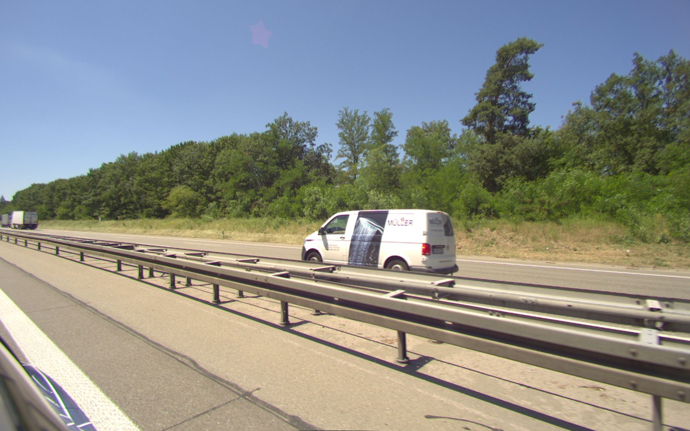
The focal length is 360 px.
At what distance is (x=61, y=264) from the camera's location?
12.0 m

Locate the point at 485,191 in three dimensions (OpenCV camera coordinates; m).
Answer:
(11.54, -1.71, 28.35)

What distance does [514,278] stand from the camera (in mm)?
7269

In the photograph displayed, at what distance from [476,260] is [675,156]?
32.3 metres

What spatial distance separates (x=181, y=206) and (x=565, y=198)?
220ft

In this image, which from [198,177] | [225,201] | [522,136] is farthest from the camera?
[198,177]

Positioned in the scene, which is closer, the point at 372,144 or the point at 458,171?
the point at 458,171

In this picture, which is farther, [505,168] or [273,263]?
[505,168]

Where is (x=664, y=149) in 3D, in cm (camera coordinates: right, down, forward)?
(2694, -523, 2972)

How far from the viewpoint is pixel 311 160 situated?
223ft

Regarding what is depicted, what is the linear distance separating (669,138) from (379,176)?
2559cm

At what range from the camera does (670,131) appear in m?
30.7

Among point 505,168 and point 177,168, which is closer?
point 505,168

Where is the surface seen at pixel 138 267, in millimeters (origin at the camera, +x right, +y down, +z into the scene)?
(-6364, 1614, 11321)

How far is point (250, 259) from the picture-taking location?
1503 centimetres

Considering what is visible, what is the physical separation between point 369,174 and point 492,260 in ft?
106

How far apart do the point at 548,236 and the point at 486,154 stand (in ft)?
84.5

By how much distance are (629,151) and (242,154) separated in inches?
2042

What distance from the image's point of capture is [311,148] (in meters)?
67.0

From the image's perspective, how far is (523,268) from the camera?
7.19m

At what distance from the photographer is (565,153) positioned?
31602 millimetres

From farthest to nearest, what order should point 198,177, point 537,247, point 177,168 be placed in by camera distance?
1. point 177,168
2. point 198,177
3. point 537,247

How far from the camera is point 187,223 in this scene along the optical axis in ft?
179
